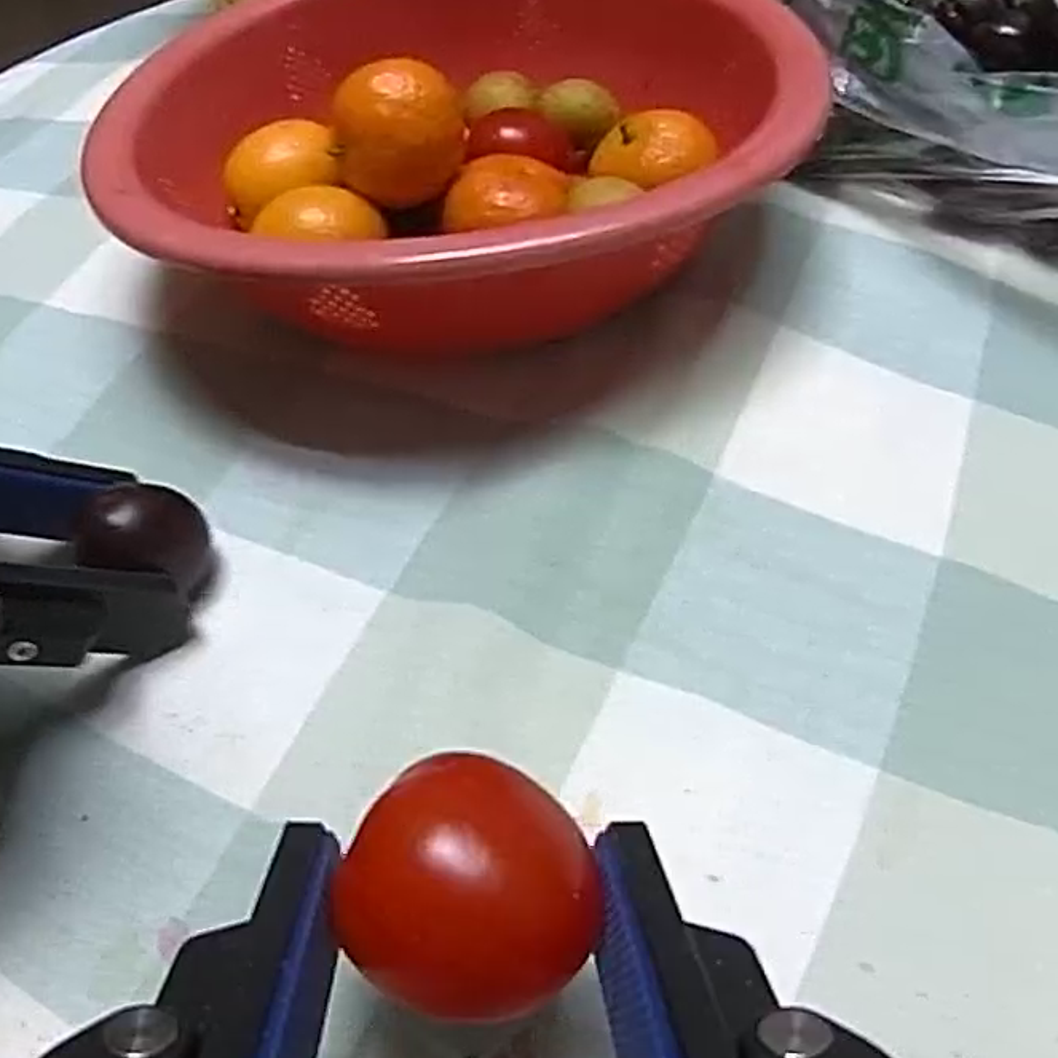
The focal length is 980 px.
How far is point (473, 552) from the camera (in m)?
0.207
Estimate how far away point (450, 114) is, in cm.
22.3
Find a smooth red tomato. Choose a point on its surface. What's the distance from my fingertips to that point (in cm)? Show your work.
Where the fingertips would meet: pixel (470, 874), depth ≈ 12.9 cm
Smooth red tomato: pixel (466, 886), depth ≈ 10.4 cm
Ahead = object depth - fingertip depth = 10.4 - 12.9 = -2.5 cm
Right of the fingertips ≈ -0.1 cm
Down from the fingertips ≈ -0.6 cm
Total distance = sqrt(ahead^2 + right^2 + down^2) = sqrt((-2.5)^2 + (-0.1)^2 + (-0.6)^2) = 2.6 cm
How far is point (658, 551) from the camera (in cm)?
20.1
